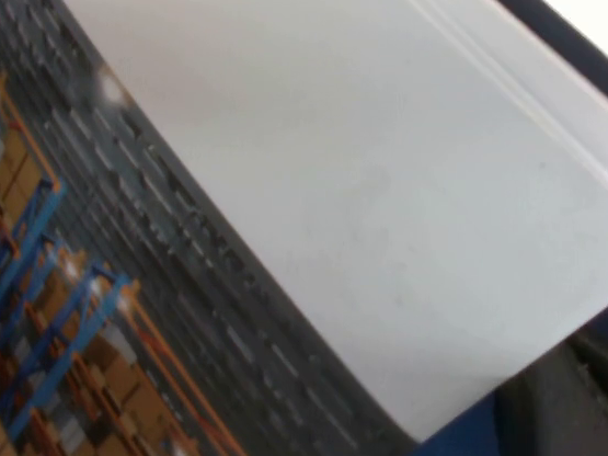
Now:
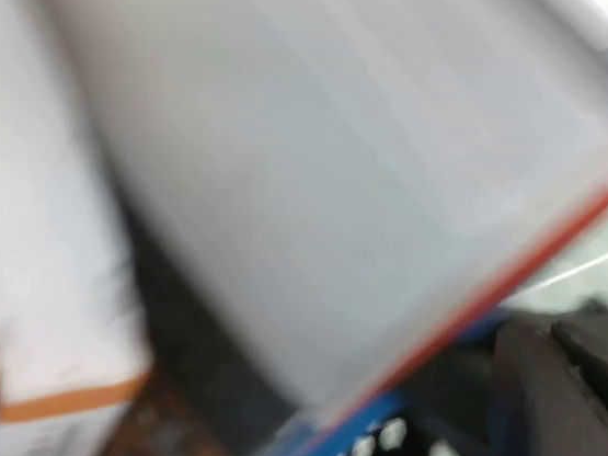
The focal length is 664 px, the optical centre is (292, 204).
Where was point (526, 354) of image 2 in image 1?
on the gripper
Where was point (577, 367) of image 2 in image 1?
on the gripper
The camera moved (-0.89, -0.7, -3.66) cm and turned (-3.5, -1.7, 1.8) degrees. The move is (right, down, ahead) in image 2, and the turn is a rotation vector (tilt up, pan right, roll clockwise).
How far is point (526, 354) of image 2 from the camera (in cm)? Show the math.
In image 1: it moves with the camera, so can't triangulate
Estimated depth: about 10.0 cm
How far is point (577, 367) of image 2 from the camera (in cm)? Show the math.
In image 1: it moves with the camera, so can't triangulate
Estimated depth: about 9.7 cm
